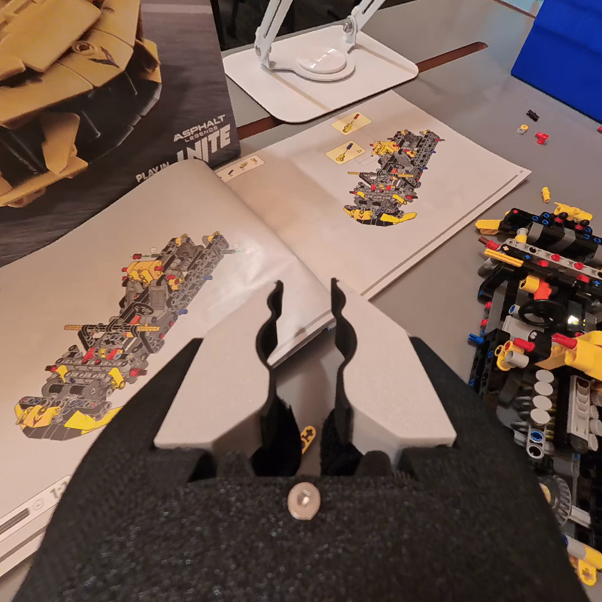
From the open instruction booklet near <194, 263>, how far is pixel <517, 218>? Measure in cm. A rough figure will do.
roughly 26 centimetres
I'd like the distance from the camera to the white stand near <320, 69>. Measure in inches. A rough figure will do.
roughly 14 inches
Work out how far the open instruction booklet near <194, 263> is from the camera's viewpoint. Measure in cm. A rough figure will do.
roughly 21 centimetres
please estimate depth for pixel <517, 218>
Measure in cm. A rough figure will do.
roughly 23 centimetres
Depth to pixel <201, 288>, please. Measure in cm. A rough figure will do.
roughly 20 centimetres
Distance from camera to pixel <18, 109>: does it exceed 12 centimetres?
yes
